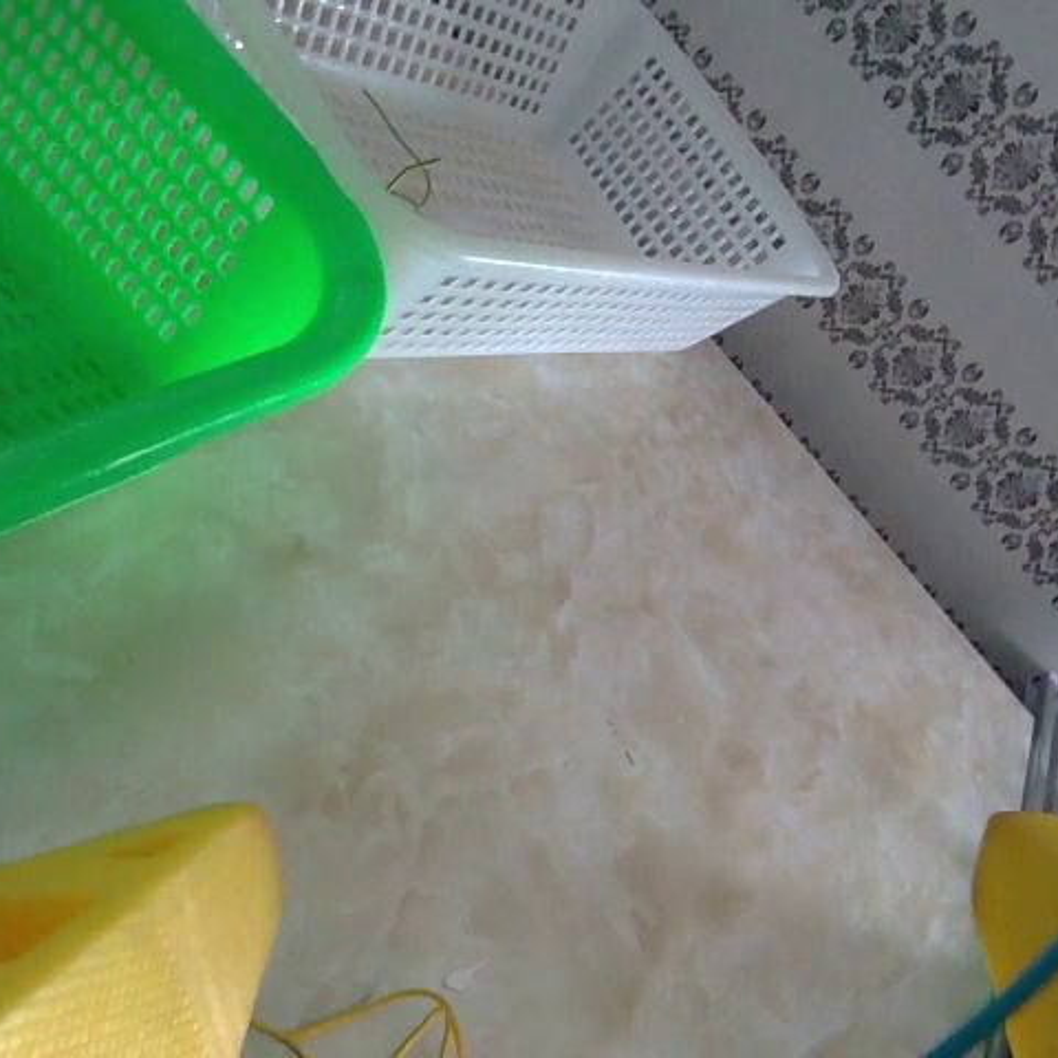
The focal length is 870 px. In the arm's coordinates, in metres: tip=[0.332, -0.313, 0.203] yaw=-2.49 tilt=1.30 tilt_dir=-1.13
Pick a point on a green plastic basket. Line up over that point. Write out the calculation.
Green plastic basket: at (157, 274)
Going straight down, the gripper lands: below the picture
Error right in the picture ≈ -0.094 m
Error up in the picture ≈ 0.226 m
Picture right, in the arm's axes = (cos(yaw), sin(yaw)) = (cos(-2.49), sin(-2.49)) = (-0.795, -0.606)
Picture up, in the arm's axes = (-sin(yaw), cos(yaw)) = (0.606, -0.795)
Move = error right × picture right + error up × picture up = -0.094 × (-0.795, -0.606) + 0.226 × (0.606, -0.795) = (0.212, -0.123) m
New position = tip + move = (0.332, -0.313) + (0.212, -0.123) = (0.544, -0.436) m
Distance to move = √(0.212² + (-0.123)²) = 0.245 m
Lined up already (within 0.02 m)? 0.245 ≥ 0.02, so no
